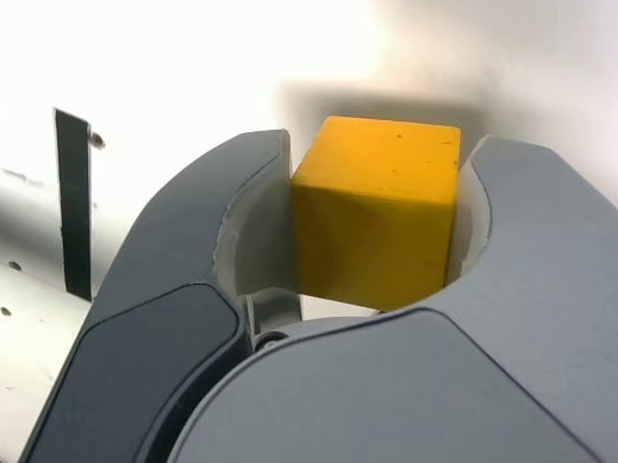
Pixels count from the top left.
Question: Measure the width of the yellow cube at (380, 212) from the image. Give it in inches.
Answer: Approx. 1.5in

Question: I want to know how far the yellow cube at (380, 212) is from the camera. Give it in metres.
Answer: Approx. 0.106m

